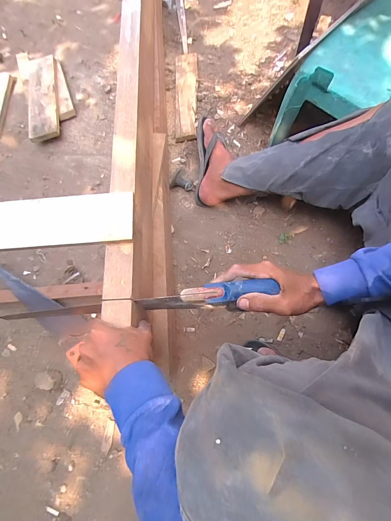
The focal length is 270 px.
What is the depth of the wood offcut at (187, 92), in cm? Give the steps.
Endpoints: (186, 53), (186, 141)
Actual size: about 28.8 cm
Size in the image = 141 - 53 = 88 px
Distance from the camera = focal length * actual size / size in the image = 270 * 28.8 / 88 = 88.4 cm
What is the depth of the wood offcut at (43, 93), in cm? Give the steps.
Endpoints: (42, 57), (45, 141)
Actual size: about 27.9 cm
Size in the image = sqrt((45 - 42)^2 + (141 - 57)^2) = 84 px
Distance from the camera = focal length * actual size / size in the image = 270 * 27.9 / 84 = 89.7 cm
